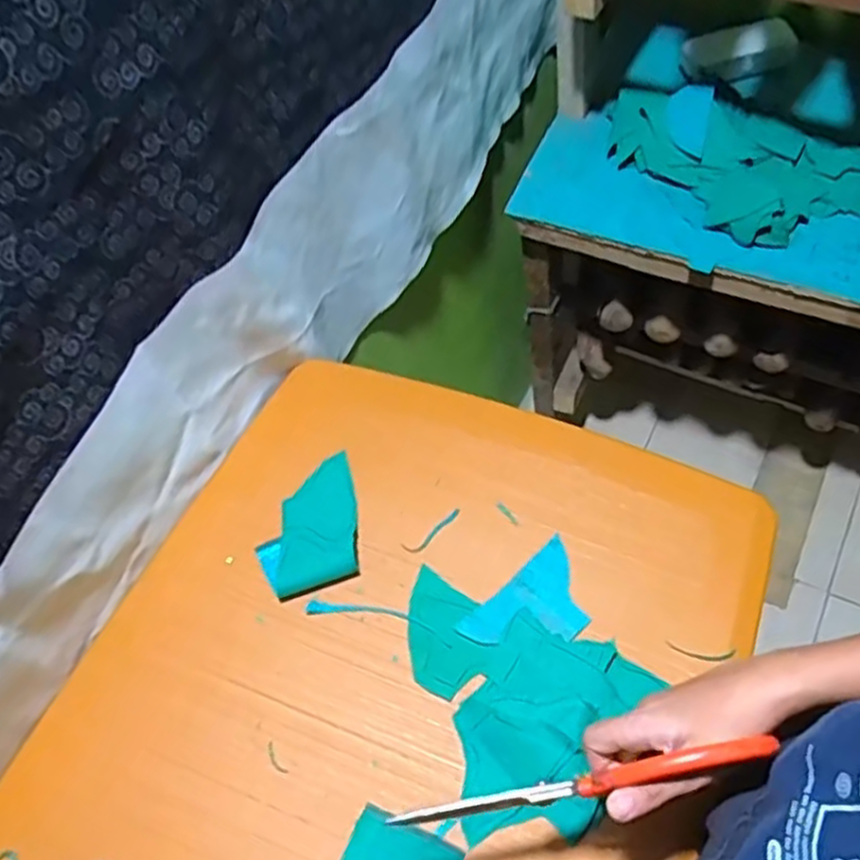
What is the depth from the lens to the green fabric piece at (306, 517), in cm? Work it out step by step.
Opposite edges: (326, 458), (325, 588)
Actual size across the line of sight ~ 10.9 cm
Size in pixels = sqrt((326 - 325)**2 + (588 - 458)**2) = 130 px
Focal length ~ 750 px
Distance from the camera = focal length * actual size / size in pixels = 750 * 10.9 / 130 = 62.9 cm
